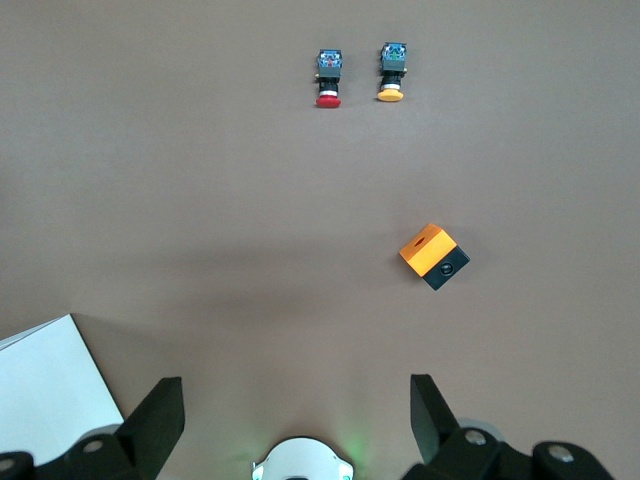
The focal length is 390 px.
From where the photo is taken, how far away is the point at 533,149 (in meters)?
0.617

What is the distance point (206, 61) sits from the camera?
60.2 centimetres

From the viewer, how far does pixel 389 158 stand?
625 millimetres

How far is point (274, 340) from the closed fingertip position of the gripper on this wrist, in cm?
54.0

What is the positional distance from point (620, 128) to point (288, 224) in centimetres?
55.1

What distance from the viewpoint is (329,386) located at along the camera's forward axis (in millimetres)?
701

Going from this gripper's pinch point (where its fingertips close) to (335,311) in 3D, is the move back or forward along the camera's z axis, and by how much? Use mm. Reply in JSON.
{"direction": "forward", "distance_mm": 510}

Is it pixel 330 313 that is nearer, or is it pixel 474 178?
pixel 474 178

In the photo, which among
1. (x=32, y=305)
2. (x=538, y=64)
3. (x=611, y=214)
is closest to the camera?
(x=538, y=64)

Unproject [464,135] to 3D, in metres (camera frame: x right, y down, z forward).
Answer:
(0.227, -0.169, 0.615)

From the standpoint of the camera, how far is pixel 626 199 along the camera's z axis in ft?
2.059

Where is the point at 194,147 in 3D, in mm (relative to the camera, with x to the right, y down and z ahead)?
(-208, -153, 627)

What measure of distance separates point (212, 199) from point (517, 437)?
0.700 metres

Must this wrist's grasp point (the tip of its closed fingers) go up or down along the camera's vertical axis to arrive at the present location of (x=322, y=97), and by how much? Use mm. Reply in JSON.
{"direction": "up", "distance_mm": 278}

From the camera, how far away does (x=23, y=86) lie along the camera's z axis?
0.615 meters

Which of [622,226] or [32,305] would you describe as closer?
[622,226]

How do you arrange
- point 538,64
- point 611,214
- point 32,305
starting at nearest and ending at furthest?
1. point 538,64
2. point 611,214
3. point 32,305

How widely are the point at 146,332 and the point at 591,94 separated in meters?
0.838

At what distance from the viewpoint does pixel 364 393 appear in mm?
702

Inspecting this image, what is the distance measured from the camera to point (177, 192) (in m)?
0.641

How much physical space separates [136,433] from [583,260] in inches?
28.72

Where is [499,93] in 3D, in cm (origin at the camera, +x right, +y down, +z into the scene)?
(27.7, -23.2, 60.2)

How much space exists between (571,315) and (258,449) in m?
0.617

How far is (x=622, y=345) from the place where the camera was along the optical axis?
0.674m

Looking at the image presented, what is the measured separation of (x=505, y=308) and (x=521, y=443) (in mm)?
270

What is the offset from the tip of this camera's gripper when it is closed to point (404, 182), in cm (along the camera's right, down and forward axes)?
(14.5, -15.6, 46.7)
